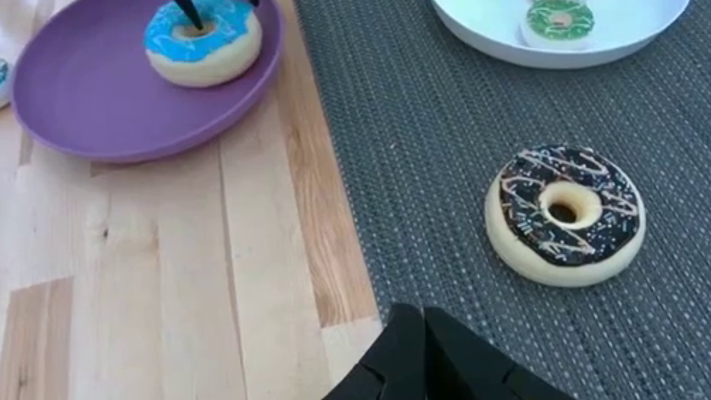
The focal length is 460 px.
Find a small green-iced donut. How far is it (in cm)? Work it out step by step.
Pixel: (560, 24)
Opposite edges: (526, 23), (594, 23)
Size in the image = 594 − 526 = 68 px
True size ≈ 4.6 cm
Distance from the camera = focal length × true size / size in the image = 460 × 4.6 / 68 = 31.1 cm
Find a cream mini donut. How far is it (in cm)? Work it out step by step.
Pixel: (566, 211)
Opposite edges: (485, 215), (645, 215)
Size in the image = 645 − 485 = 160 px
True size ≈ 8.1 cm
Distance from the camera = focal length × true size / size in the image = 460 × 8.1 / 160 = 23.3 cm
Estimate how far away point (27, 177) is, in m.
0.312
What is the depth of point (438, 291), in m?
0.252
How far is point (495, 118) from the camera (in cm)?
30.9
